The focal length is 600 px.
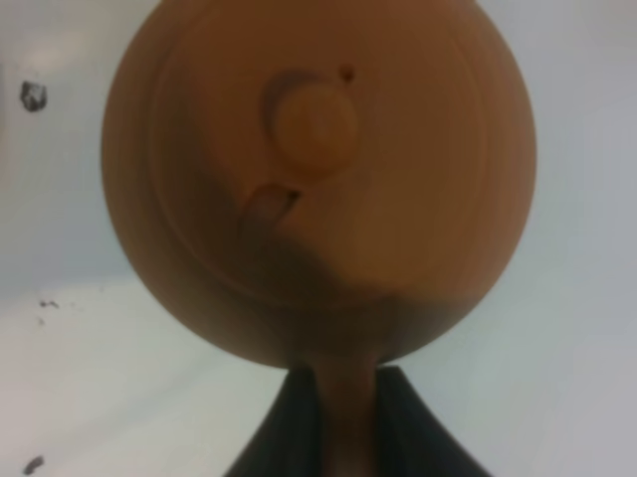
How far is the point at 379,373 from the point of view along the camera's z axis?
0.111 m

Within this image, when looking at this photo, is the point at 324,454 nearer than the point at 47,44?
Yes

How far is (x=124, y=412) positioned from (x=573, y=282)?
20.4 centimetres

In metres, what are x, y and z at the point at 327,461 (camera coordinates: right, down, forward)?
(0.001, 0.038, 0.105)

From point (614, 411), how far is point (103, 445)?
23.8 centimetres

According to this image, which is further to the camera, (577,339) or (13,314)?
(577,339)

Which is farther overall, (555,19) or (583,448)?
(583,448)

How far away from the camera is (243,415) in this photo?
0.962 feet

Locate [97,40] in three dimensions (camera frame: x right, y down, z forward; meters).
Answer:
(-0.065, -0.059, 0.179)

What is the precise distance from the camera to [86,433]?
253 mm

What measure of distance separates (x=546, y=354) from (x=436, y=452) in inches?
8.68

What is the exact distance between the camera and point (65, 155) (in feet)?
0.618

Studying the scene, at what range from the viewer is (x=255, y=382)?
284 mm

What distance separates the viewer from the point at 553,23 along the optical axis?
0.737ft

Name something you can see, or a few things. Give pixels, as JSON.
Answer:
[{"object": "teapot", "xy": [319, 180]}]

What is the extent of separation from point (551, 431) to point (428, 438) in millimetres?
243

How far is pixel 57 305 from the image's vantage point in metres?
0.213

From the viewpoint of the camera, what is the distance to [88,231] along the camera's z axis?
0.680 feet
